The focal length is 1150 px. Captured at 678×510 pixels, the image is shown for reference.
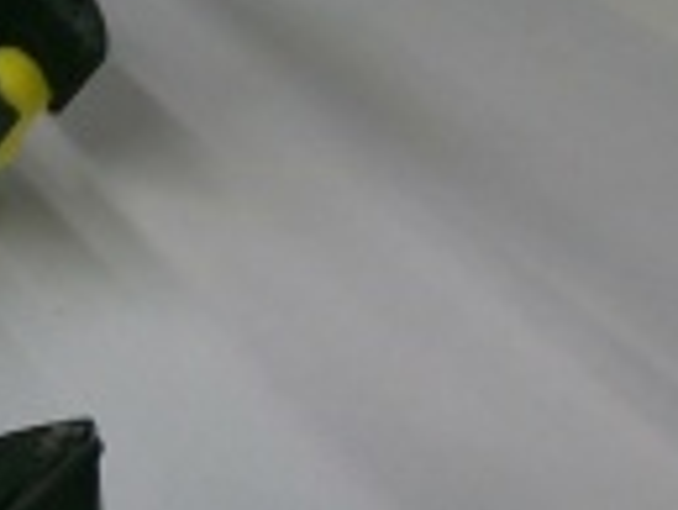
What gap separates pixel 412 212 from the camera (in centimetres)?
22.8

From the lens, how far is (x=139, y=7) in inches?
11.65

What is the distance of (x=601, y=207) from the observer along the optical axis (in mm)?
224

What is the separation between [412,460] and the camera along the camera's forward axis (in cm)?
18.2

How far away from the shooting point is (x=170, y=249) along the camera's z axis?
225mm

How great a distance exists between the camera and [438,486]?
177 mm

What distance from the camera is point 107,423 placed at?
0.19 metres

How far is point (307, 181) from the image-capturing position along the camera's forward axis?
238 millimetres

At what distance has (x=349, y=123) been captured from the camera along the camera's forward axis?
0.25m

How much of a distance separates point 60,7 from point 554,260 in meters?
0.10

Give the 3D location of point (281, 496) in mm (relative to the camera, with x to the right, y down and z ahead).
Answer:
(-9, 38, 178)

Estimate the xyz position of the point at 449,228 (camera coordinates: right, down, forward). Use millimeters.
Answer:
(22, -5, 223)

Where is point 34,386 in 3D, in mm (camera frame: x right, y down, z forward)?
(-52, 23, 202)

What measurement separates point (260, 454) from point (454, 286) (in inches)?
1.98
